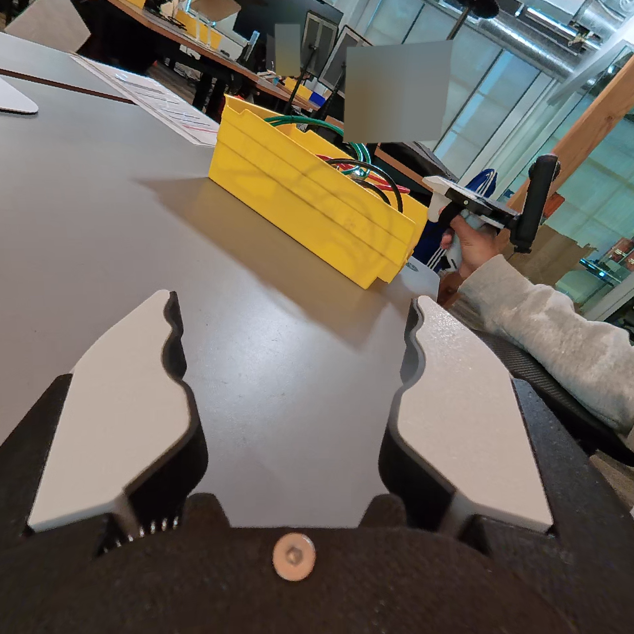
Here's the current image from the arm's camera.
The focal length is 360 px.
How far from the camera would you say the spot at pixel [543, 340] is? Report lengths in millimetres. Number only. 445
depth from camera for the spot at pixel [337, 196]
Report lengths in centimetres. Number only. 42.5
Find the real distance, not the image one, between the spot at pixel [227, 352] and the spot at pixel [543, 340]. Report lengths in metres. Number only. 0.390
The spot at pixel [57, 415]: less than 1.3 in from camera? no
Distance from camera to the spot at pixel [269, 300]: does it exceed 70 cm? no
